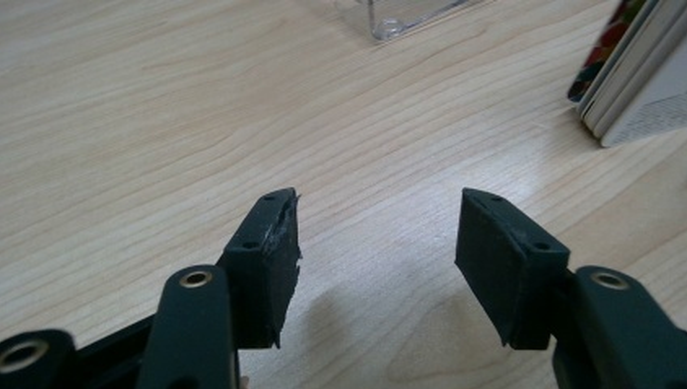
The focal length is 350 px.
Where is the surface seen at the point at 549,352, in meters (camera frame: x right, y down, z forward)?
(0.059, 0.045, 0.100)

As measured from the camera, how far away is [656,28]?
11.3cm

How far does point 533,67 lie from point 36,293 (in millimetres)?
241

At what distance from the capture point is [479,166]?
5.72 inches

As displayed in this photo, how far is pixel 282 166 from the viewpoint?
0.517 ft

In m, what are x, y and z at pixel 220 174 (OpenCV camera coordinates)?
(-0.055, -0.009, 0.159)

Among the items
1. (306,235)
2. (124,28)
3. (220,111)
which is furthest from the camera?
(124,28)

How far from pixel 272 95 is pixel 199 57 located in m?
0.071

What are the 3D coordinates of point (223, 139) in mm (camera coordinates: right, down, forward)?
(-59, -27, 173)

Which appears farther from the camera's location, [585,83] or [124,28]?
[124,28]

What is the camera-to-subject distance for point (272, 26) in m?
0.237

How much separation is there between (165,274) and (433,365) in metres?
0.099

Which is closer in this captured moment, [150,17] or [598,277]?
[598,277]

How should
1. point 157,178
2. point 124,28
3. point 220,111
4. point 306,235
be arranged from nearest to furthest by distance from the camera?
point 306,235
point 157,178
point 220,111
point 124,28

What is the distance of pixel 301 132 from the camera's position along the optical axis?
0.169 meters

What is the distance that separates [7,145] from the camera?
0.190m

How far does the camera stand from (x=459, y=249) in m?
0.096

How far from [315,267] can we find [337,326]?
0.022 m

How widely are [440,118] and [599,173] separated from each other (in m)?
0.068

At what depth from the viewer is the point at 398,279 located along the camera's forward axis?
120 millimetres

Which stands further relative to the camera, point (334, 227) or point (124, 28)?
point (124, 28)

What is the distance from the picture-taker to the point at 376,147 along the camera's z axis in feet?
0.518

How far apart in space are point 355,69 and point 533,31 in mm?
104
